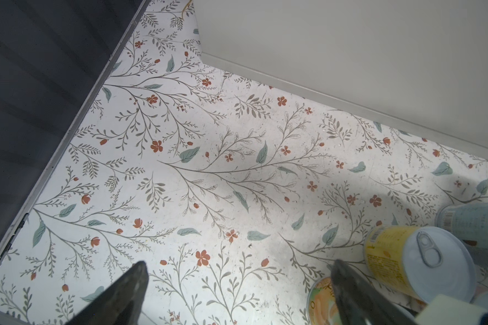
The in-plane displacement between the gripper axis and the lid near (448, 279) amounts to 9 inches to the right and 4 inches down.
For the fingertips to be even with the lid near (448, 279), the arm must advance 2 inches.
